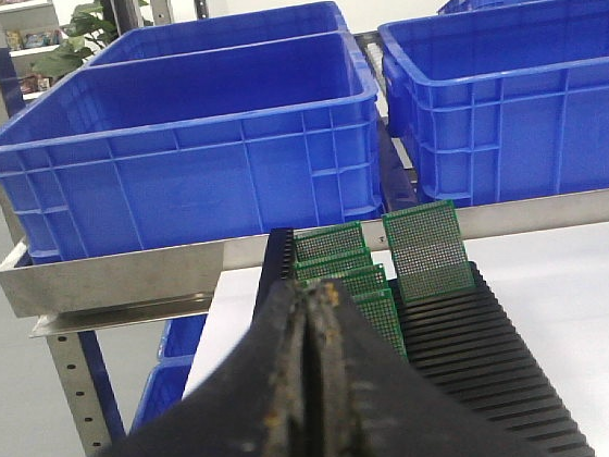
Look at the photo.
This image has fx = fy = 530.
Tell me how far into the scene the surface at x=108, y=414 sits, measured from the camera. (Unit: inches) 34.5 inches
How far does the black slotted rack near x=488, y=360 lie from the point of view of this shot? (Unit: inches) 14.2 inches
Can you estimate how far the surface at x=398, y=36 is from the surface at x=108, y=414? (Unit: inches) 29.2 inches
